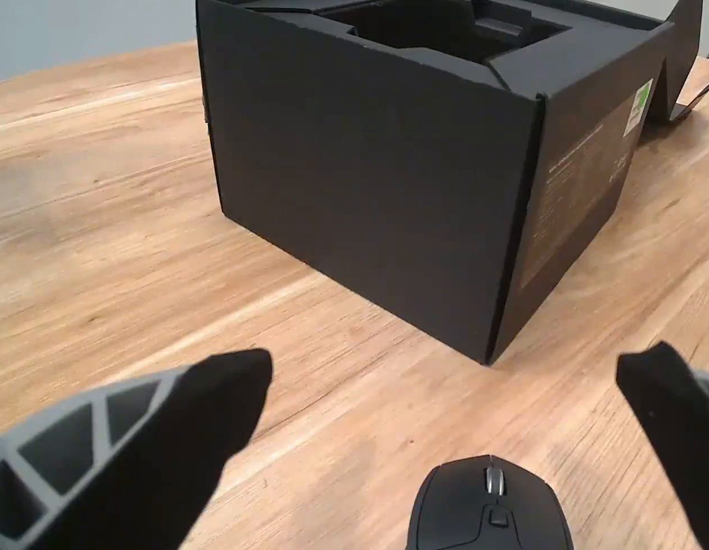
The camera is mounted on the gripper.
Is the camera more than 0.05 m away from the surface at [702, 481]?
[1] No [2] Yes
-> 2
